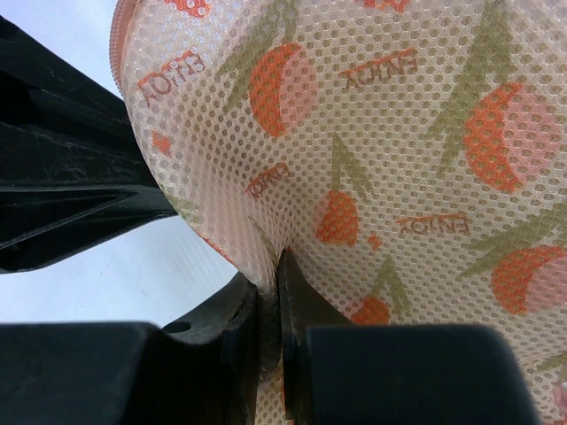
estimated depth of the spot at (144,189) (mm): 116
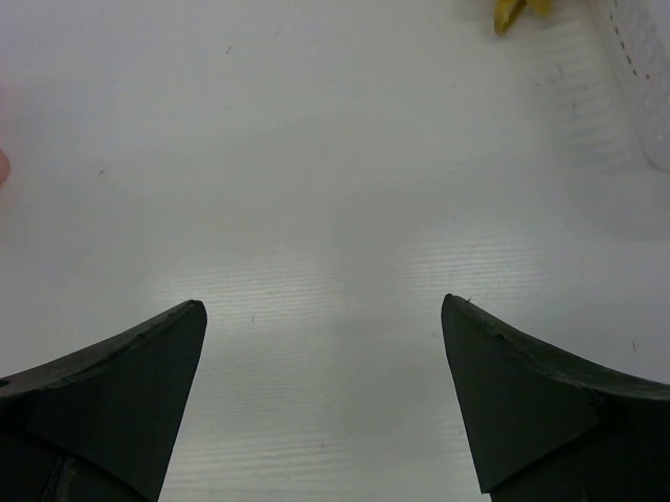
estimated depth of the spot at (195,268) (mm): 309
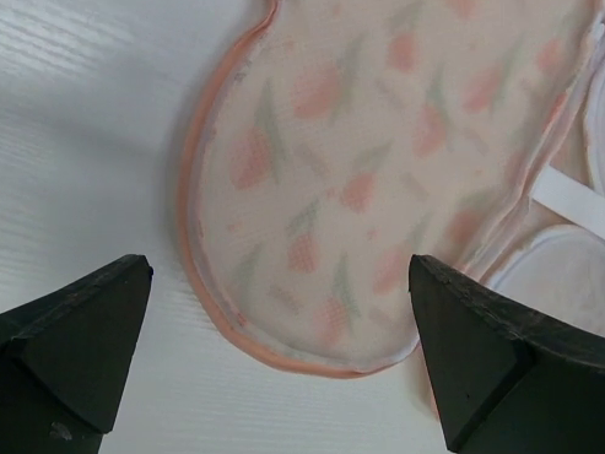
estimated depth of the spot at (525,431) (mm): 79
